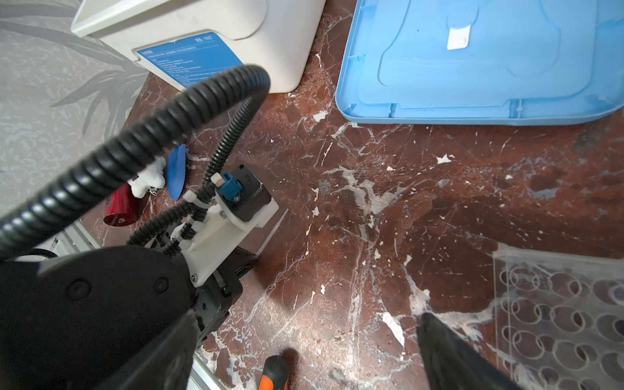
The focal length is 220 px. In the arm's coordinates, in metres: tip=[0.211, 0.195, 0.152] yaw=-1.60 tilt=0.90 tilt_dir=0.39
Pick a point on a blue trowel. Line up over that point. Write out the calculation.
Blue trowel: at (177, 172)
Where the gripper would land: (367, 296)
Gap right in the picture ≈ -0.312 m
Gap up in the picture ≈ 0.183 m
Picture right, in the arm's axes = (cos(yaw), sin(yaw)) = (cos(-1.60), sin(-1.60)) = (-0.029, -1.000)
Picture up, in the arm's axes = (-sin(yaw), cos(yaw)) = (1.000, -0.029)
Move = gap right * picture right + gap up * picture up = -0.312 * (-0.029, -1.000) + 0.183 * (1.000, -0.029) = (0.192, 0.307) m
New position = tip + move = (0.211, 0.195) + (0.192, 0.307) = (0.403, 0.502) m
Length of the move = sqrt(0.192^2 + 0.307^2) = 0.362 m
Lined up already (within 0.02 m)? 0.362 >= 0.02, so no
